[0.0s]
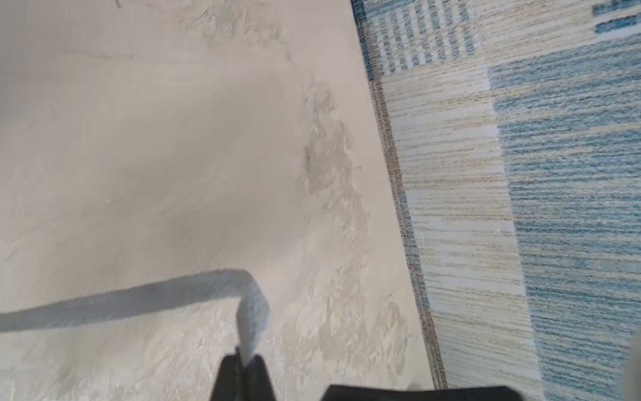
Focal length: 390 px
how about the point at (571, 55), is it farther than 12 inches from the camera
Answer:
Yes
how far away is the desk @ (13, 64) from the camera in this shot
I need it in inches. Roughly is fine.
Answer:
5 inches
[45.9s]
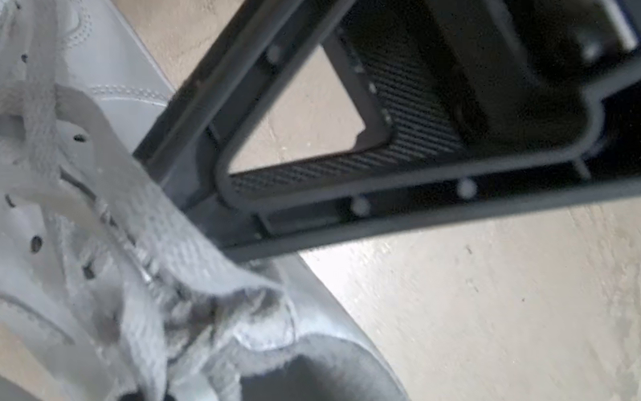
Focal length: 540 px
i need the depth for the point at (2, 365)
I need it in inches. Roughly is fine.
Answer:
7 inches
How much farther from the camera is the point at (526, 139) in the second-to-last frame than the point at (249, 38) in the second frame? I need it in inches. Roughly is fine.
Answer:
14 inches
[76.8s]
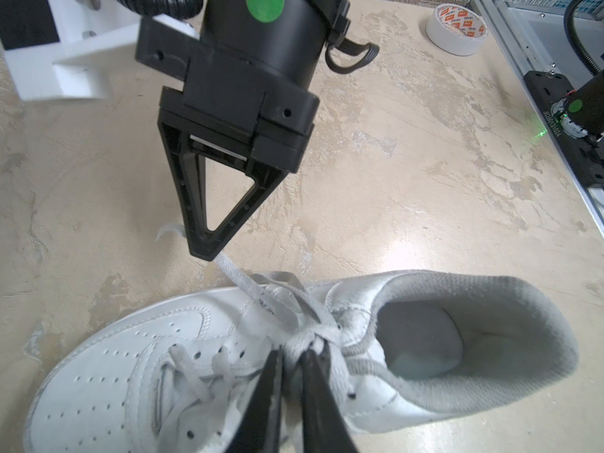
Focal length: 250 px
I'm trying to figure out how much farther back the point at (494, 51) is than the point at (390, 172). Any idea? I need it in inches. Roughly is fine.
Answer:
5 inches
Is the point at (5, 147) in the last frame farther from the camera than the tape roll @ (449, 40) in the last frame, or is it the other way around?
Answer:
The tape roll @ (449, 40) in the last frame
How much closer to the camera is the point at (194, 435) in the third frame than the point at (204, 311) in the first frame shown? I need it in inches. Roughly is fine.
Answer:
4 inches
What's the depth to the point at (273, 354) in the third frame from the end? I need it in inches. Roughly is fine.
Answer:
11 inches
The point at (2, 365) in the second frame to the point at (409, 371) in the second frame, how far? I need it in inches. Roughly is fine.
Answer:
7 inches
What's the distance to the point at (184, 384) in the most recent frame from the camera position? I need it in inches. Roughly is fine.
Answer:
5 inches
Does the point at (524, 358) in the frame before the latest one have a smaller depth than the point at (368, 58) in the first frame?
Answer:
Yes
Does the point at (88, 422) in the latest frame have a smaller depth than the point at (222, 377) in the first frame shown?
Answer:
No
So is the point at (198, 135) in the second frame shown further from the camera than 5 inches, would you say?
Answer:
No
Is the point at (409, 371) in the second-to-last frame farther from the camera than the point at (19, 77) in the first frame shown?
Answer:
Yes
